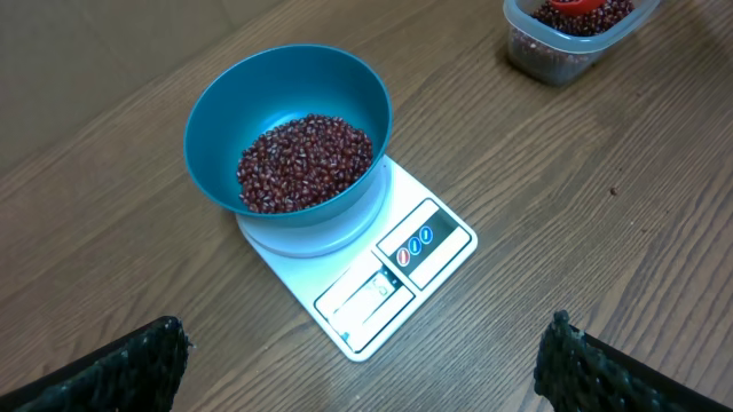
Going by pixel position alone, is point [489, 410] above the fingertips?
no
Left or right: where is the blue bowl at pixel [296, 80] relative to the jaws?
left
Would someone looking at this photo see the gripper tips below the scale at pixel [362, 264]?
yes
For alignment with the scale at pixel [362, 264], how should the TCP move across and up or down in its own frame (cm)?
left: 0.4 cm; down: 11.4 cm
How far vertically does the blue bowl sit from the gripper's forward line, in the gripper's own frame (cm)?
up: 2.4 cm
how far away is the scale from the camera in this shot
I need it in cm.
~32.1 cm
